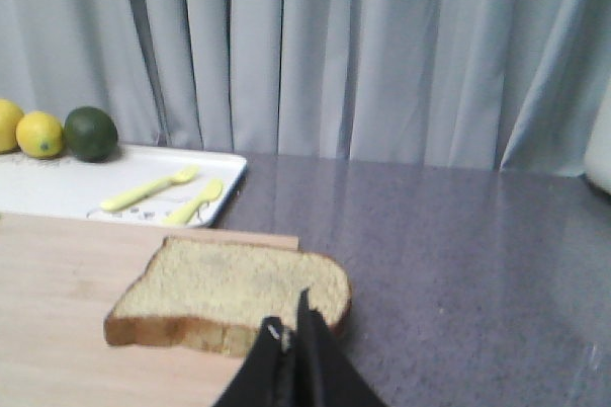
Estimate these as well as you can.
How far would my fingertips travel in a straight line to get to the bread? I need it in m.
0.207 m.
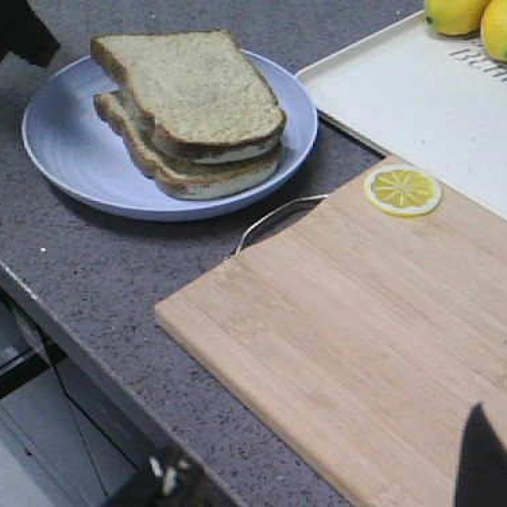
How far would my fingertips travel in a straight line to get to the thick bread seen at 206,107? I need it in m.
0.422 m.
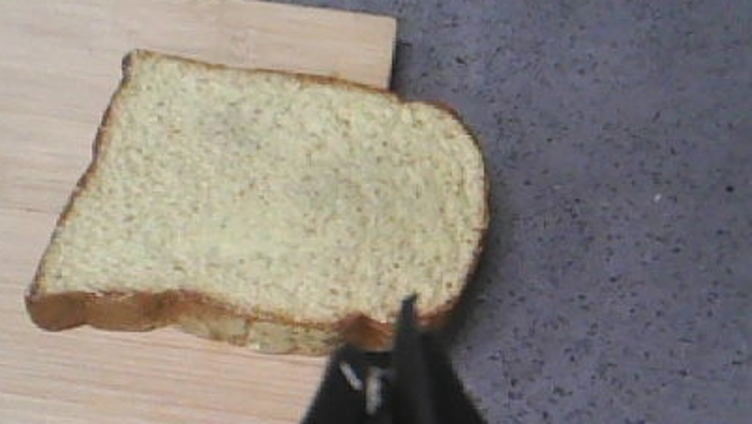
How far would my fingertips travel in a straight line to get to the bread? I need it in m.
0.203 m.
